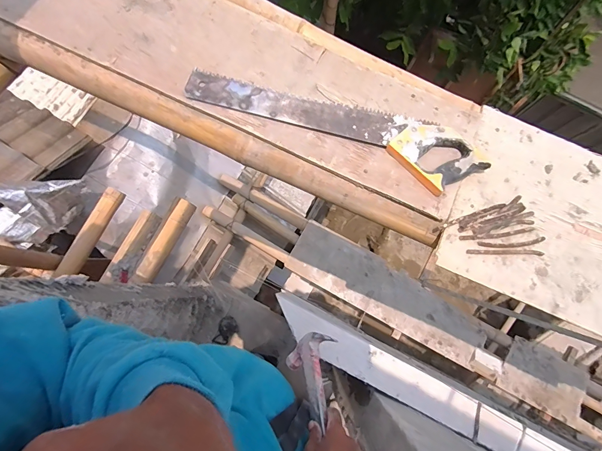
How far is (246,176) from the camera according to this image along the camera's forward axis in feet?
8.475

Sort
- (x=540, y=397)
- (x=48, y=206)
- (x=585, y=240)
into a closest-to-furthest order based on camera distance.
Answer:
1. (x=585, y=240)
2. (x=48, y=206)
3. (x=540, y=397)

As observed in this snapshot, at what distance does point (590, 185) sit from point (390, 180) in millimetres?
367

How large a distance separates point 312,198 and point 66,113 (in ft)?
5.884

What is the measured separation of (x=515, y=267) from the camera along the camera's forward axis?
55.7 centimetres

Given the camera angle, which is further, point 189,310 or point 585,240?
point 189,310

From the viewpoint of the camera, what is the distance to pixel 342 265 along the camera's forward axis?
2.465m

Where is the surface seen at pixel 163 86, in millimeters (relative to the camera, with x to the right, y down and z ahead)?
(-238, -240, 587)

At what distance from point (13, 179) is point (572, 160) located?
2.170m

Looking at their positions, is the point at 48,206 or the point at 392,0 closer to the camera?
the point at 48,206

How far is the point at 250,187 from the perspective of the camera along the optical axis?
2477 mm

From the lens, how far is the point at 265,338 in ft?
4.121

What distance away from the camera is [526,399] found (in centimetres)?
215.6

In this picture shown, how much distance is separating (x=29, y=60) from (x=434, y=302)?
93.83 inches

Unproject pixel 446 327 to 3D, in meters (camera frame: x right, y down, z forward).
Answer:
(0.988, 0.698, 2.319)

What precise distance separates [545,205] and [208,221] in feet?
7.187

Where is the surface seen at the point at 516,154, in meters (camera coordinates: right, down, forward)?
(0.389, -0.128, 0.614)

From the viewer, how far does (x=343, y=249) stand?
2.447 metres

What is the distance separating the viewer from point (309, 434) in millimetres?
512

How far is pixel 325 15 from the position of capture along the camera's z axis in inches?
89.54

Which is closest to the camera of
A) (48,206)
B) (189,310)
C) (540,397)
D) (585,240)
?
(585,240)

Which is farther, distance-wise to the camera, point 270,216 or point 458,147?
point 270,216

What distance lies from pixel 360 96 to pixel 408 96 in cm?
8.9
